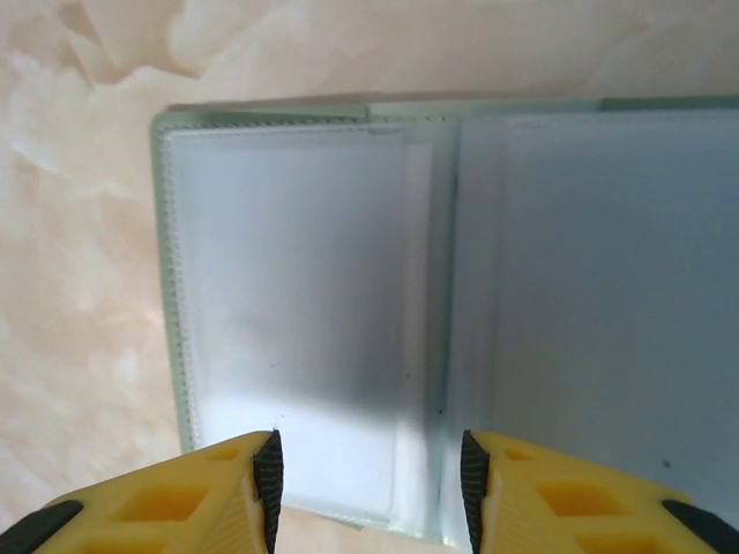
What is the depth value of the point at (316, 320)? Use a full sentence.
Along the camera's viewing axis, the point at (316, 320) is 10.5 cm out.

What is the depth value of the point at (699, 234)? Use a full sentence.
Along the camera's viewing axis, the point at (699, 234) is 7.7 cm out.

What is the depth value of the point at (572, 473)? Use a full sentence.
Along the camera's viewing axis, the point at (572, 473) is 7.1 cm out.

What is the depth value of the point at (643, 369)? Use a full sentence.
Along the camera's viewing axis, the point at (643, 369) is 8.4 cm out.

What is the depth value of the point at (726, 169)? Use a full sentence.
Along the camera's viewing axis, the point at (726, 169) is 7.4 cm out.

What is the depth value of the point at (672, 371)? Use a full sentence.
Along the camera's viewing axis, the point at (672, 371) is 8.3 cm out.

